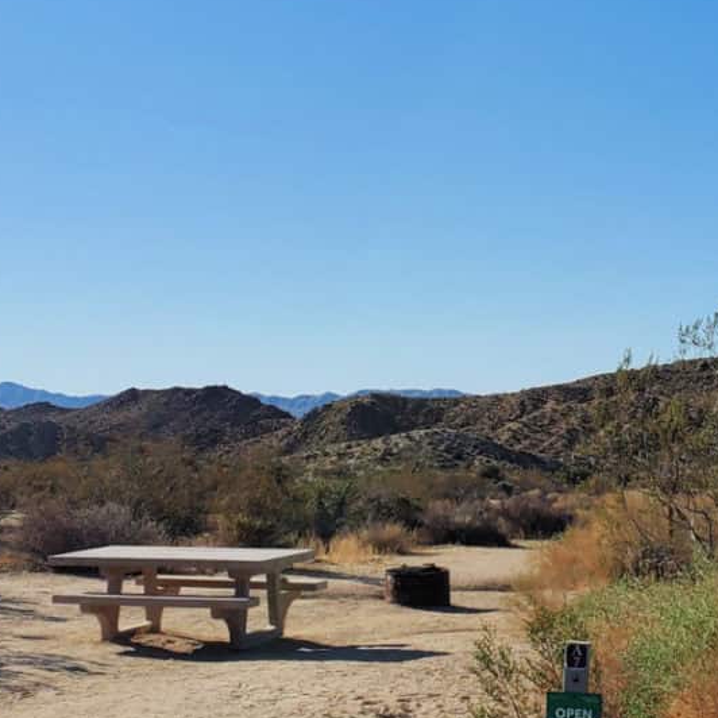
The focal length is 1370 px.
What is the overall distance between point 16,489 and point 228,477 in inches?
178

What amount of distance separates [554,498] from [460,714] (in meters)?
23.0

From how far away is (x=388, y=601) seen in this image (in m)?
15.8

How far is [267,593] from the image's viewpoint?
1347cm

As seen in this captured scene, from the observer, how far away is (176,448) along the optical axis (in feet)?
94.1

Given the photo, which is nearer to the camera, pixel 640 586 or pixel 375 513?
pixel 640 586

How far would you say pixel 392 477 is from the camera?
31062 millimetres

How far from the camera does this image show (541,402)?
63167mm

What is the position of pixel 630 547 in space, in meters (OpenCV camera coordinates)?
(2.83, 1.96, 14.10)

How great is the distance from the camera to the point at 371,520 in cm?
2524

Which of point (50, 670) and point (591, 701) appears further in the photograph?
point (50, 670)

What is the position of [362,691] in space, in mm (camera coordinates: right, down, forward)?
(26, 2471, 9981)

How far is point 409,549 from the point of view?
23.2 m

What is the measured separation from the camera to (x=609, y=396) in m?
15.2

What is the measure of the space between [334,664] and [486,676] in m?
2.51

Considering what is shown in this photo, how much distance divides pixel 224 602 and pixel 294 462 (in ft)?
117

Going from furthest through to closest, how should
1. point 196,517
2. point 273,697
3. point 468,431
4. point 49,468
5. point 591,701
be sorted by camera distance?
point 468,431 > point 49,468 > point 196,517 > point 273,697 > point 591,701

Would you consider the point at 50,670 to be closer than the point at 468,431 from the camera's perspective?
Yes

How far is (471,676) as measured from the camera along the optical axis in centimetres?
1039

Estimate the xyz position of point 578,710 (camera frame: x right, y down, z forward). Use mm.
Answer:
(826, 1322, 5053)

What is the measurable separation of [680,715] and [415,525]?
67.0 feet

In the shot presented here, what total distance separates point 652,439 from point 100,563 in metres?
5.61

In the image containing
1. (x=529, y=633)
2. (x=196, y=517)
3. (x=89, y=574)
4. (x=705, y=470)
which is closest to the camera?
(x=529, y=633)
